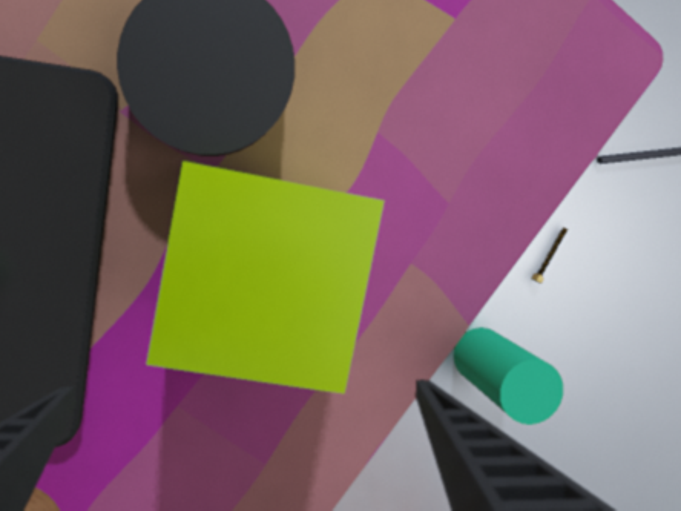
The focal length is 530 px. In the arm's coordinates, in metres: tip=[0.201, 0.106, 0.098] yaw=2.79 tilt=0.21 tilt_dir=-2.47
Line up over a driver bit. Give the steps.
Driver bit: at (638, 155)
Going straight down, the gripper lands at: (241, 336)
Error right in the picture ~ 0.170 m
Error up in the picture ~ 0.052 m
Picture right, in the arm's axes = (cos(yaw), sin(yaw)) = (cos(2.79), sin(2.79)) = (-0.939, 0.344)
Picture up, in the arm's axes = (-sin(yaw), cos(yaw)) = (-0.344, -0.939)
Move = error right * picture right + error up * picture up = 0.170 * (-0.939, 0.344) + 0.052 * (-0.344, -0.939) = (-0.178, 0.010) m
Goal = tip + move = (0.201, 0.106) + (-0.178, 0.010) = (0.023, 0.116) m
Distance to move = sqrt((-0.178)**2 + 0.010**2) = 0.178 m
Lined up to begin with (within 0.02 m)? 0.178 >= 0.02, so no
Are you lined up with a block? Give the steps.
Block: at (264, 280)
Going straight down, the gripper lands at: (241, 336)
Error right in the picture ~ 0.007 m
Error up in the picture ~ 0.016 m
Picture right, in the arm's axes = (cos(yaw), sin(yaw)) = (cos(2.79), sin(2.79)) = (-0.939, 0.344)
Picture up, in the arm's axes = (-sin(yaw), cos(yaw)) = (-0.344, -0.939)
Move = error right * picture right + error up * picture up = 0.007 * (-0.939, 0.344) + 0.016 * (-0.344, -0.939) = (-0.012, -0.013) m
Goal = tip + move = (0.201, 0.106) + (-0.012, -0.013) = (0.189, 0.093) m
Distance to move = sqrt((-0.012)**2 + (-0.013)**2) = 0.018 m
Lined up (within 0.02 m)? 0.018 < 0.02, so yes
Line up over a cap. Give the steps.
Cap: at (206, 65)
Going straight down, the gripper lands at: (241, 336)
Error right in the picture ~ -0.009 m
Error up in the picture ~ 0.084 m
Picture right, in the arm's axes = (cos(yaw), sin(yaw)) = (cos(2.79), sin(2.79)) = (-0.939, 0.344)
Picture up, in the arm's axes = (-sin(yaw), cos(yaw)) = (-0.344, -0.939)
Move = error right * picture right + error up * picture up = -0.009 * (-0.939, 0.344) + 0.084 * (-0.344, -0.939) = (-0.020, -0.082) m
Goal = tip + move = (0.201, 0.106) + (-0.020, -0.082) = (0.181, 0.024) m
Distance to move = sqrt((-0.020)**2 + (-0.082)**2) = 0.084 m
Lined up to begin with (within 0.02 m)? 0.084 >= 0.02, so no
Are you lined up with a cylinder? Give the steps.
Cylinder: at (509, 375)
Going straight down, the gripper lands at: (241, 336)
Error right in the picture ~ 0.093 m
Error up in the picture ~ -0.024 m
Picture right, in the arm's axes = (cos(yaw), sin(yaw)) = (cos(2.79), sin(2.79)) = (-0.939, 0.344)
Picture up, in the arm's axes = (-sin(yaw), cos(yaw)) = (-0.344, -0.939)
Move = error right * picture right + error up * picture up = 0.093 * (-0.939, 0.344) + (-0.024) * (-0.344, -0.939) = (-0.079, 0.055) m
Goal = tip + move = (0.201, 0.106) + (-0.079, 0.055) = (0.122, 0.161) m
Distance to move = sqrt((-0.079)**2 + 0.055**2) = 0.096 m
Lined up (within 0.02 m)? 0.096 >= 0.02, so no
